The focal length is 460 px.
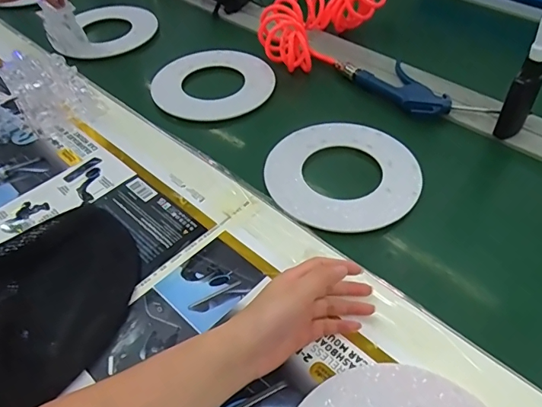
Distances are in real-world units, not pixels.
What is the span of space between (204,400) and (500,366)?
0.857ft

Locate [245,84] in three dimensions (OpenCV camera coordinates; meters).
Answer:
(-0.041, -0.190, 0.729)

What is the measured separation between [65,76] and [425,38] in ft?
2.354

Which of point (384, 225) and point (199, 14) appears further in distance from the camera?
point (199, 14)

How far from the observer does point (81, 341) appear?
423mm

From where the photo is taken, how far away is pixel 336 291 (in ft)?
1.462

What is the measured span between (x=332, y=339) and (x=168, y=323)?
16.1 centimetres

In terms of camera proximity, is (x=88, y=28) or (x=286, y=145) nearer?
(x=286, y=145)

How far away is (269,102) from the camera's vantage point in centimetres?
71.2

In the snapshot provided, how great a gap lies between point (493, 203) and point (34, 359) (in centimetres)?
57.2

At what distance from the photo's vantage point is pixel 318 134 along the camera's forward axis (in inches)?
25.04

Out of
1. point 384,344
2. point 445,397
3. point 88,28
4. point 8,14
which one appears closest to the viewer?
point 445,397

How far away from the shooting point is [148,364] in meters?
0.353

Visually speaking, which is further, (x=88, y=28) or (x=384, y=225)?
(x=88, y=28)

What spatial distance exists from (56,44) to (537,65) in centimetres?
79.1

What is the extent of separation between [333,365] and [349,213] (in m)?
0.185

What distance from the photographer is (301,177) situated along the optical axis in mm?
579

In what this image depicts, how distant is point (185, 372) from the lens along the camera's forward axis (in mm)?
341

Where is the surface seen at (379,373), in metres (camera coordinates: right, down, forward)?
(0.095, 0.148, 0.397)

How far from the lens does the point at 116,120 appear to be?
69.7 cm

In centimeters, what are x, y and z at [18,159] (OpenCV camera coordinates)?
(-35.1, -6.1, 63.8)

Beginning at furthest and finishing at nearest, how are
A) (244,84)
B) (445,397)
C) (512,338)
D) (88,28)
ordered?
(88,28), (244,84), (512,338), (445,397)

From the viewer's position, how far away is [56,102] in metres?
0.662
